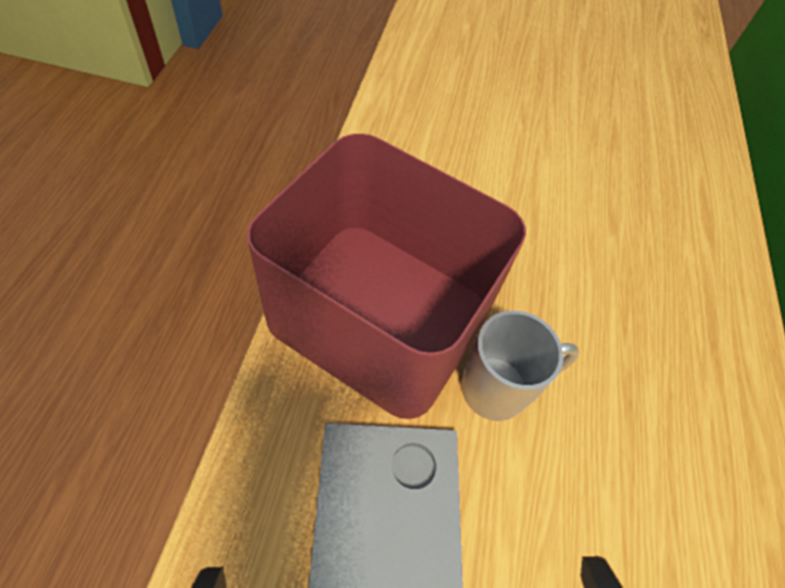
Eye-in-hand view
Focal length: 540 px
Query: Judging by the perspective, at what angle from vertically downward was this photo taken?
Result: 31 deg
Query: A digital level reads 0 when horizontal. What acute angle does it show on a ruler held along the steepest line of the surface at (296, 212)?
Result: 90 deg
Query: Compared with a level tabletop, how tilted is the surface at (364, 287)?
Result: 0 deg
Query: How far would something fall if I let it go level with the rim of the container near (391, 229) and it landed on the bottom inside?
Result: 14 cm
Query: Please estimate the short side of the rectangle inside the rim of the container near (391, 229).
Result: 16 cm
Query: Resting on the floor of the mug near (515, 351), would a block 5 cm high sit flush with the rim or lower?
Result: Yes
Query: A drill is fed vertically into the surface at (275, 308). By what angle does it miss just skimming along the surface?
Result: 0 deg
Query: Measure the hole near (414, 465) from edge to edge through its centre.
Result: 4 cm
